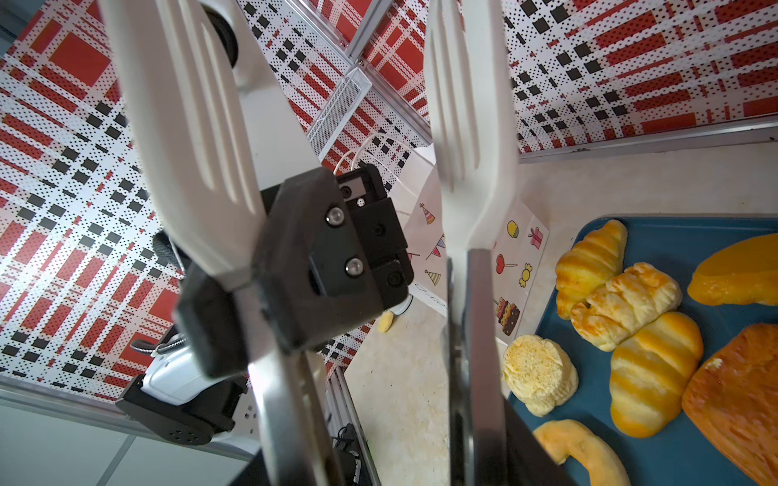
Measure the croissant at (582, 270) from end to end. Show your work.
Actual span ≈ 12.4 cm
Endpoints: (557, 294), (626, 232)
Span in pixels = √((626 − 557)² + (294 − 232)²) = 93 px
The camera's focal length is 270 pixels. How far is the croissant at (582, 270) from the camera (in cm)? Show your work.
Depth = focal length × actual span ÷ span in pixels = 270 × 12.4 ÷ 93 = 36.0 cm
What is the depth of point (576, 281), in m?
0.376
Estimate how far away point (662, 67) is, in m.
0.388
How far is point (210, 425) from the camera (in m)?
0.347
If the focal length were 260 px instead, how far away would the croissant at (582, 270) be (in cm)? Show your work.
Depth = focal length × actual span ÷ span in pixels = 260 × 12.4 ÷ 93 = 34.7 cm
